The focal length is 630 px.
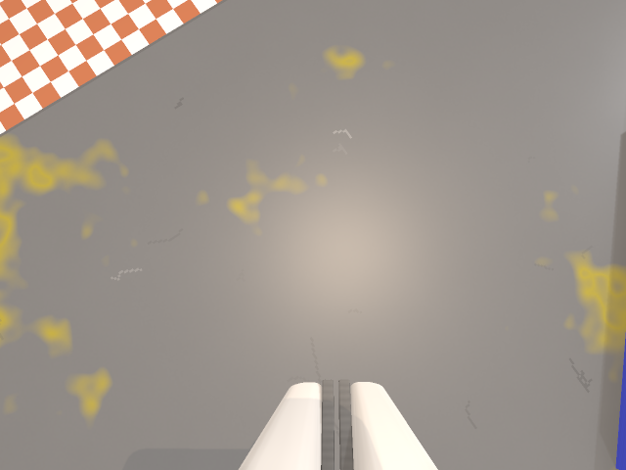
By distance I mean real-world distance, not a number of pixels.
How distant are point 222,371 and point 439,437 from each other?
6.4cm

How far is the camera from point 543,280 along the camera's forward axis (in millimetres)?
186

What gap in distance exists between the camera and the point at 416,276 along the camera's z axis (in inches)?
7.29

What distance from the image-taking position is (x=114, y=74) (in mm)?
194

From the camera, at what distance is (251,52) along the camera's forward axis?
0.20m

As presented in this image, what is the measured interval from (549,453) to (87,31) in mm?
1051

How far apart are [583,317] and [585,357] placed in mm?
12

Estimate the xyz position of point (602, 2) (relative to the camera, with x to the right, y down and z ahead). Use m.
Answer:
(0.094, -0.076, 0.203)

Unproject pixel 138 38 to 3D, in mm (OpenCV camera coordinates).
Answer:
(-291, -326, 1044)

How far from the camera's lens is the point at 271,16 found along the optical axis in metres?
0.20

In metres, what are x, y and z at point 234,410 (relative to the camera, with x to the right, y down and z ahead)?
(-0.022, 0.050, 0.177)

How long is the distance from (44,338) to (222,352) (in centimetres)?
5.1

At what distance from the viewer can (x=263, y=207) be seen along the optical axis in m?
0.19

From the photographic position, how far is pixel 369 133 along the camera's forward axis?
0.19 meters

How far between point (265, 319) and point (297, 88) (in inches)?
2.82

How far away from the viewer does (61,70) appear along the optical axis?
1030 millimetres

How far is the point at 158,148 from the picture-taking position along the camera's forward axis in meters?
0.19
